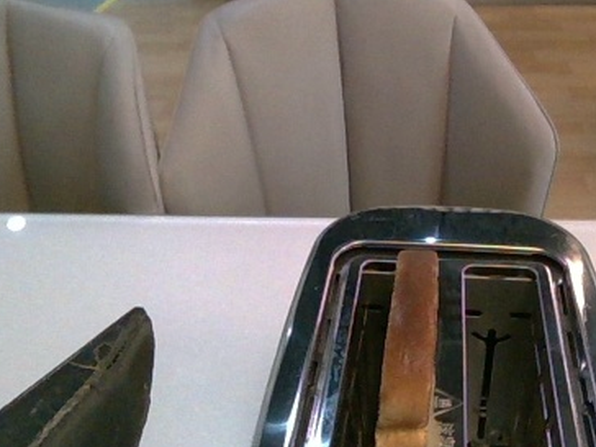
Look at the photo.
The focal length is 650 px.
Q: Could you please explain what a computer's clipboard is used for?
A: A clipboard temporarily holds content that has been copied or cut so that it can be pasted elsewhere.
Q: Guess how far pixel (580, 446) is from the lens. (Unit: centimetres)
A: 25.0 centimeters
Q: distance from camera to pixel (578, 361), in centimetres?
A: 28.2 centimeters
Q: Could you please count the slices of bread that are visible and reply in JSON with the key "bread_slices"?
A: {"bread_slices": 1}
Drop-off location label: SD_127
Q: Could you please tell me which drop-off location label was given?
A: SD_127
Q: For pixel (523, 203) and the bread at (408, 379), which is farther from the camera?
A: Pixel (523, 203)
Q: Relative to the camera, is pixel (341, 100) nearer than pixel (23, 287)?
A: No
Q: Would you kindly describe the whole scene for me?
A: A shiny toaster with a slice of bread in its left slot stands by a white table surface. Padded greyish-beige chairs are lined up behind the table, with a wood-look floor beyond them. A dark, worn-looking gripper finger reaches in from the lower left.
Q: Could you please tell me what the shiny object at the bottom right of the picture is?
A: It is a toaster with a shiny metal top.
